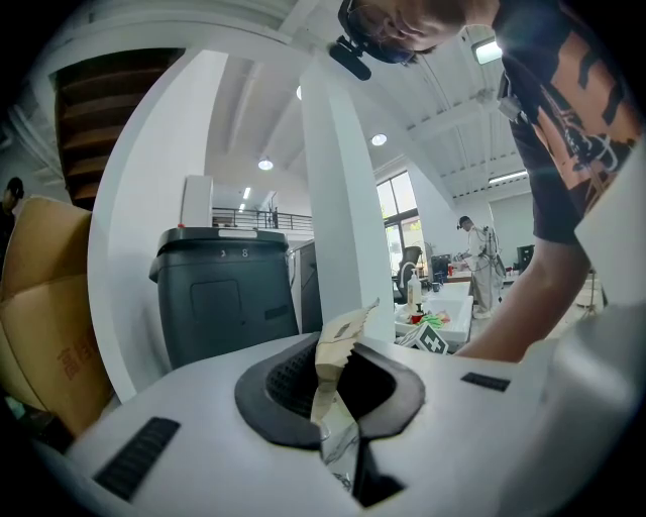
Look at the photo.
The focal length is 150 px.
**distance from point (454, 188) to point (394, 194), in centimeters? A rough figure will do. Format: JSON**
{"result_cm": 255}

**Need depth of point (454, 188) from the camera. Answer in centimeters. A rough figure will do. Format: JSON**
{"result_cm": 327}

**Measure point (243, 163) to point (386, 202), straight line. Answer in centimeters. A rough figure will do. Format: JSON**
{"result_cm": 579}

**In terms of distance to the camera, which is greater: point (386, 202) or point (378, 281)? Format: JSON**
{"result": "point (386, 202)"}

**From the camera's viewpoint, is point (243, 163) closer in than point (346, 306)? Format: JSON**
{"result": false}

**What depth would a depth sensor at the camera report for point (394, 194), in centimeters? A rough figure will do. Format: JSON**
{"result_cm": 559}

**Would you say point (358, 250) lies more than 21 centimetres from where the camera is? Format: JSON**
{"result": true}

